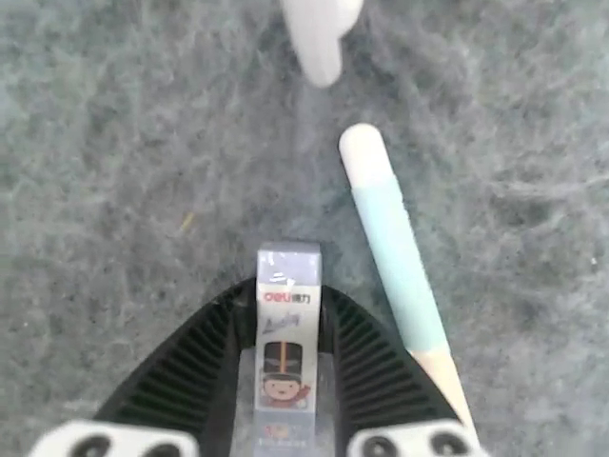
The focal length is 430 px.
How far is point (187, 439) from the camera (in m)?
0.074
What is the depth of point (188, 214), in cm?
11.4
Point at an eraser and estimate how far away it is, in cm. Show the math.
Location: (289, 339)
Edges: (255, 349), (317, 350)
Size in pixels = sqrt((317 - 255)^2 + (350 - 349)^2) = 62 px
Physical size ≈ 1.6 cm
Distance = focal length * physical size / size in pixels = 430 * 1.6 / 62 = 11.1 cm
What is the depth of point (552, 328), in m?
0.127
